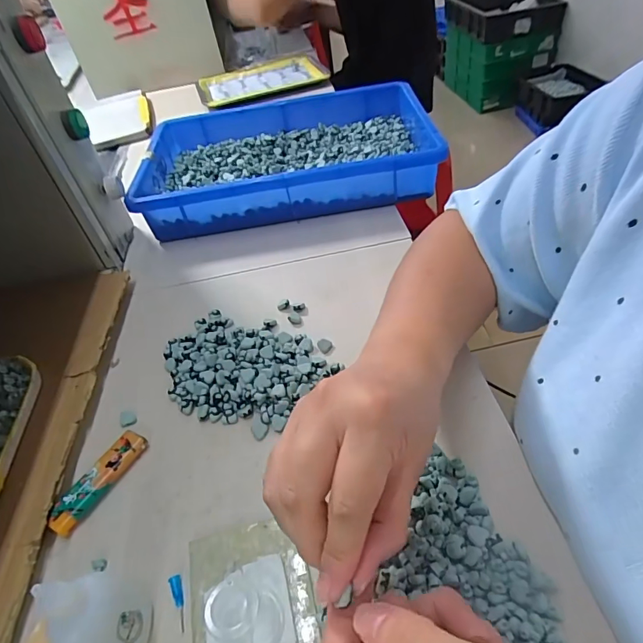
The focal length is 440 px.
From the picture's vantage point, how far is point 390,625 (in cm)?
15.6

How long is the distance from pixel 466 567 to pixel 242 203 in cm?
42.6

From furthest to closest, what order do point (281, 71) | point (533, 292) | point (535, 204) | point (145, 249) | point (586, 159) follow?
1. point (281, 71)
2. point (145, 249)
3. point (533, 292)
4. point (535, 204)
5. point (586, 159)

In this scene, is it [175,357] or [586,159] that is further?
[175,357]

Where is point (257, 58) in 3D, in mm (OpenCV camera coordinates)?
(-164, -670, 1166)

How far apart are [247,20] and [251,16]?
0.020 m

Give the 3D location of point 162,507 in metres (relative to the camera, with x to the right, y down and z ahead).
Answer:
(-0.110, 0.129, 0.301)

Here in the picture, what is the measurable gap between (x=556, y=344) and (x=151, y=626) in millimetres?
294

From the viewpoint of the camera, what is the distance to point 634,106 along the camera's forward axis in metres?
0.223

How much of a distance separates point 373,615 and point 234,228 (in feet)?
1.518

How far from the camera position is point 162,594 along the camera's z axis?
0.839 ft

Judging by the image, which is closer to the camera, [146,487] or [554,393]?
[554,393]

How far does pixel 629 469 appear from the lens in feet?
0.709

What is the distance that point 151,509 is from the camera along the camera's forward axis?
0.987 feet

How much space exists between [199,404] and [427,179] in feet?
1.178

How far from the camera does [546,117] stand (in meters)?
2.354

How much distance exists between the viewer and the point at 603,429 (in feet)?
0.743

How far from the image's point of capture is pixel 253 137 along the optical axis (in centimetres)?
66.8

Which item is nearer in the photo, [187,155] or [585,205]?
[585,205]

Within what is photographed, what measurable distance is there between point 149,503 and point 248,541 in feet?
0.273

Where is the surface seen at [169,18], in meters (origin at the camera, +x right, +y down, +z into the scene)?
(-0.328, -0.652, 0.991)

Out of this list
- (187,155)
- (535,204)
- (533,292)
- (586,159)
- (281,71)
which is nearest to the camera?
(586,159)

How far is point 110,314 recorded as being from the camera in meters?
0.436
